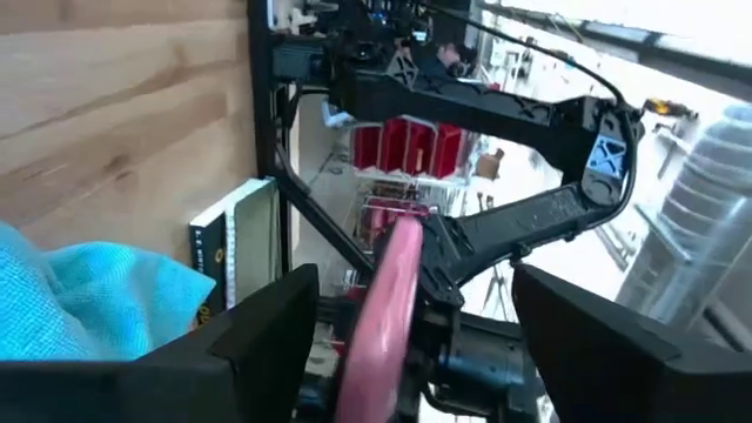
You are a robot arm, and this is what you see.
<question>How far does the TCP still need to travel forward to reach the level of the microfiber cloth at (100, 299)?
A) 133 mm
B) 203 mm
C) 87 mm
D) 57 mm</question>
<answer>C</answer>
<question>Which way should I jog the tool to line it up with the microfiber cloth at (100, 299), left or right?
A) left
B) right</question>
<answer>A</answer>
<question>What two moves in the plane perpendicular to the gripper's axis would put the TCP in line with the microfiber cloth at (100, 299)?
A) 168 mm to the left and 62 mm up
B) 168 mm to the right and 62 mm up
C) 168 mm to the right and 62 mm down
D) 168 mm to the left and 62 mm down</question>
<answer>D</answer>
